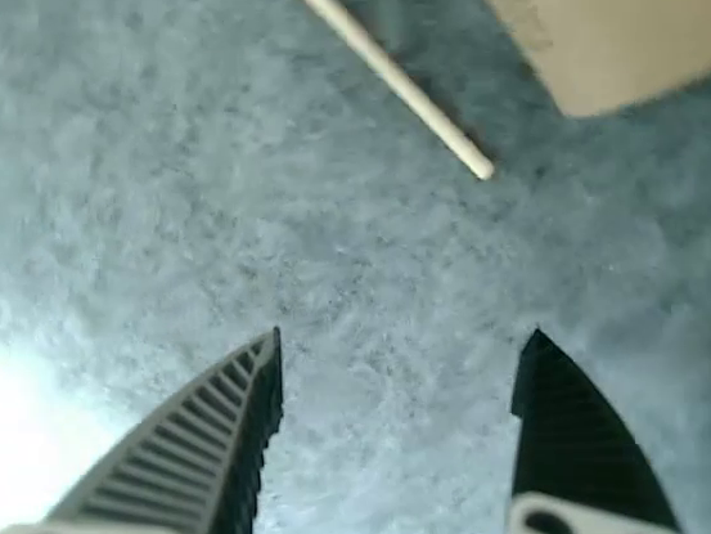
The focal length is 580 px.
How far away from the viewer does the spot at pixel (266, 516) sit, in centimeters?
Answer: Around 22.4 cm
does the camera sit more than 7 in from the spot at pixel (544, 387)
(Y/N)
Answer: N
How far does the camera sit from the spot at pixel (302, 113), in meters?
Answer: Around 0.188 m
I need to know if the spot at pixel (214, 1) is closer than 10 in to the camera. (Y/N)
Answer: Y
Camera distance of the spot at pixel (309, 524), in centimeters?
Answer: Around 22.0 cm
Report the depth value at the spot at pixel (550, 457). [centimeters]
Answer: Around 8.8 cm
